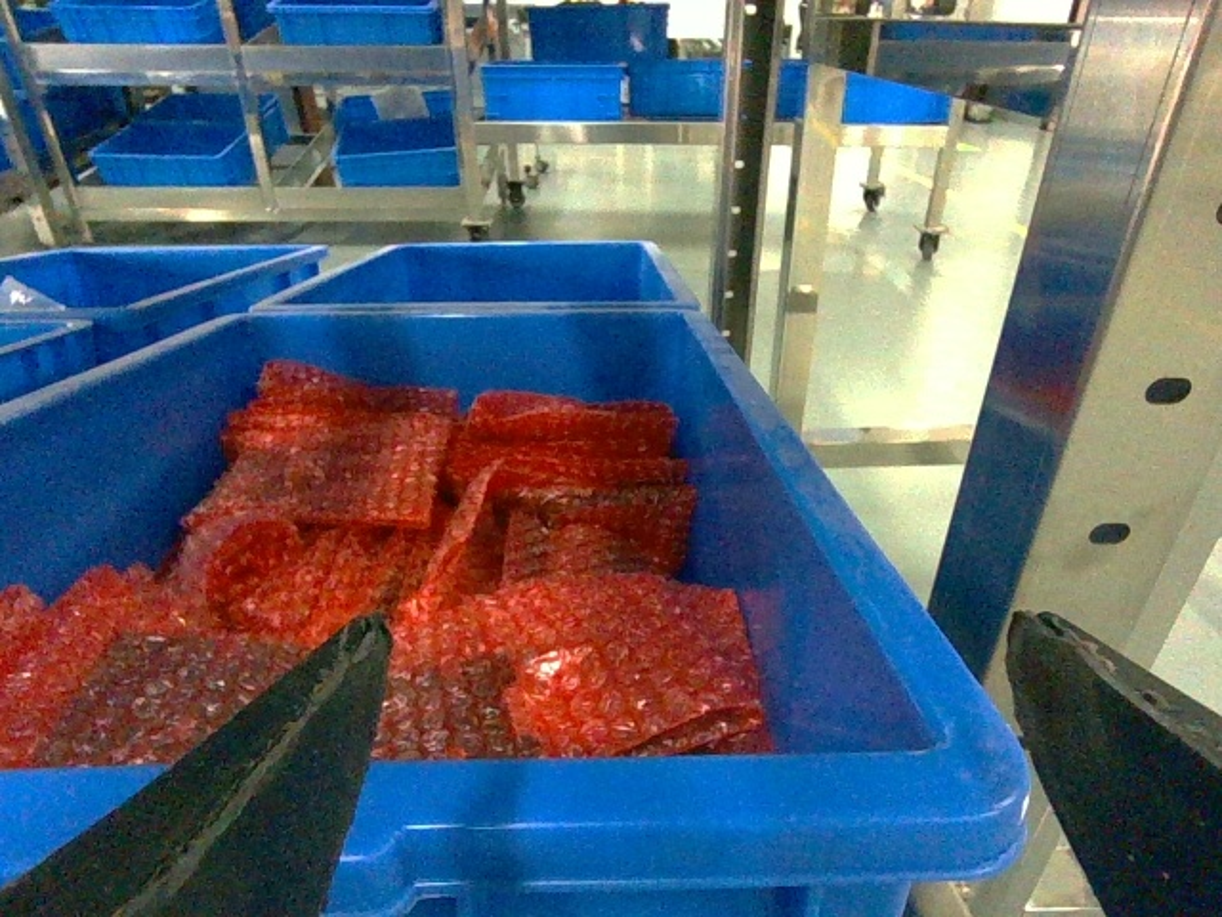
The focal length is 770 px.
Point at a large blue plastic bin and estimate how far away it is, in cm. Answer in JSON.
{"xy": [499, 276], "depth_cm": 99.9}
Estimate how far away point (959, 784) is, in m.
0.139
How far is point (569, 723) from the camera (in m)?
0.255
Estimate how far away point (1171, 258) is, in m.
0.198
